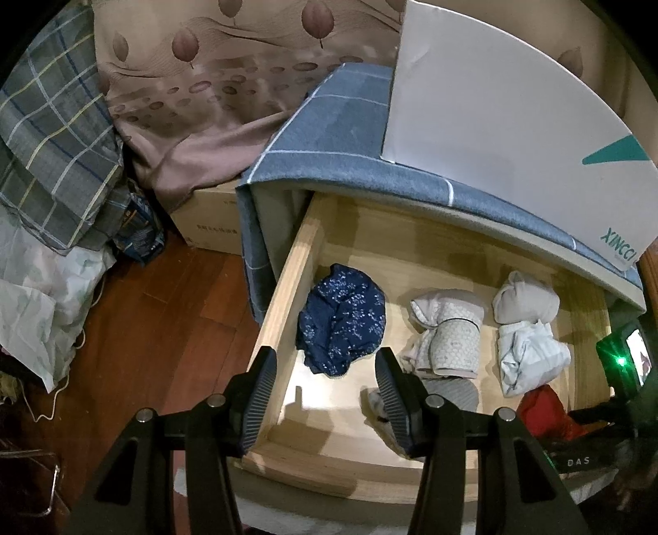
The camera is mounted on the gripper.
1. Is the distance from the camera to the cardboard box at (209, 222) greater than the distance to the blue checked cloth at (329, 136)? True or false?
true
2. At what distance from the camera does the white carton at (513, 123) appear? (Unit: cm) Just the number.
9.4
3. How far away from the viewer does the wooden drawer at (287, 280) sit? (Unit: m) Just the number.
0.187
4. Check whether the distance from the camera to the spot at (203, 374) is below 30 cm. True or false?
false
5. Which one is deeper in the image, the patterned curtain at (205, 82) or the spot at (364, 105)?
patterned curtain at (205, 82)
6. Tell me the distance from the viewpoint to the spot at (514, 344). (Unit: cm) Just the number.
21.0
